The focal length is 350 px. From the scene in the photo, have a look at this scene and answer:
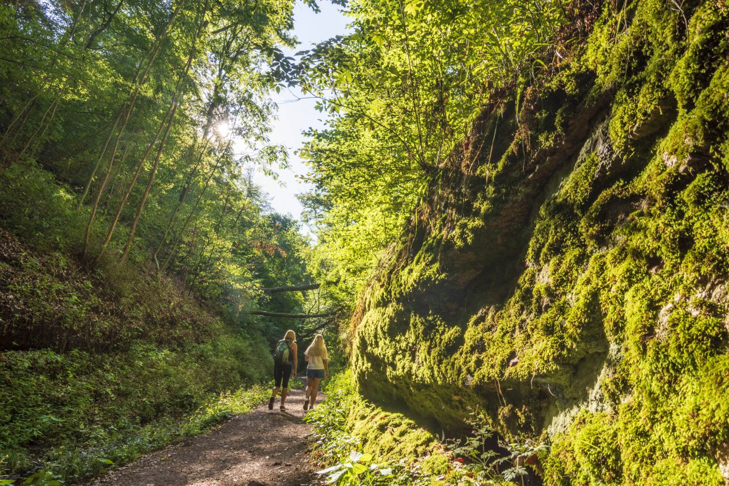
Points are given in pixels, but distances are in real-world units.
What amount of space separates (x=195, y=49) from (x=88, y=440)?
35.9 ft

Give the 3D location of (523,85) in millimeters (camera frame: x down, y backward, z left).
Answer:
(-1633, -3574, -1645)

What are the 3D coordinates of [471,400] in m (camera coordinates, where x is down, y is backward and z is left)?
(1.43, -3.14, -0.97)

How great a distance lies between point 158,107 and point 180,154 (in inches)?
122

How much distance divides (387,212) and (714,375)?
6362 millimetres

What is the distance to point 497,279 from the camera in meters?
3.48

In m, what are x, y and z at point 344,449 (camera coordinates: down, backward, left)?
(2.72, -4.54, 0.26)

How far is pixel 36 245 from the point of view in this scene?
898 centimetres

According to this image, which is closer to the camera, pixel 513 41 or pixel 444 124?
pixel 513 41

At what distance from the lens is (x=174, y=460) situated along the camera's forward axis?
17.8 ft

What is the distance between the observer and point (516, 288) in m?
3.07

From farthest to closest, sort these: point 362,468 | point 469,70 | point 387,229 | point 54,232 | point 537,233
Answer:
point 54,232, point 387,229, point 469,70, point 537,233, point 362,468

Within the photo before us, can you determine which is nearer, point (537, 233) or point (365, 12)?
point (537, 233)

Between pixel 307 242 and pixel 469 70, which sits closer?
pixel 469 70

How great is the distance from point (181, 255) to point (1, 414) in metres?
13.1

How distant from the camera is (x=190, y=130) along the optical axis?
56.5 feet

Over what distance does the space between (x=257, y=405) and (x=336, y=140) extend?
338 inches

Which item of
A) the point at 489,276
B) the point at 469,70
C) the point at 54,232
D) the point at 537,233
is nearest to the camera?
the point at 537,233

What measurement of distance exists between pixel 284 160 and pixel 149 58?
4.96 metres

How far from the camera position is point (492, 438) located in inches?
122

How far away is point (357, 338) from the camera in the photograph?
21.4 feet

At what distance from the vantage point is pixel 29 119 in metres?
12.2

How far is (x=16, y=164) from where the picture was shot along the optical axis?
9992mm
